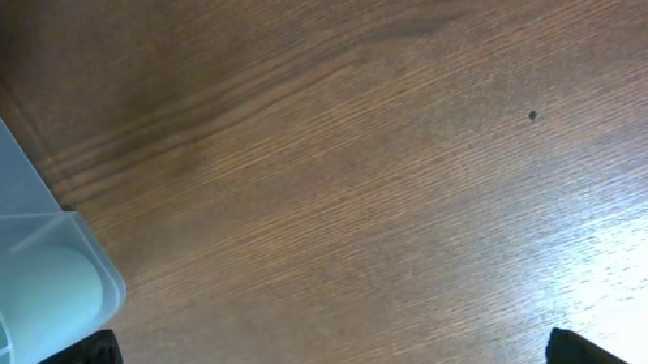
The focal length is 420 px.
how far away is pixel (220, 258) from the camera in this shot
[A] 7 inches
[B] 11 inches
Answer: B
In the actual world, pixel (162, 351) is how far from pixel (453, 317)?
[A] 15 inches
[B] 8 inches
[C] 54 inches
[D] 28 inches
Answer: B
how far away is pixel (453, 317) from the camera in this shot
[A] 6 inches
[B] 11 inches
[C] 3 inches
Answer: B
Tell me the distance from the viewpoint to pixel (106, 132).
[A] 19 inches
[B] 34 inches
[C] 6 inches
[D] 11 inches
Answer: D
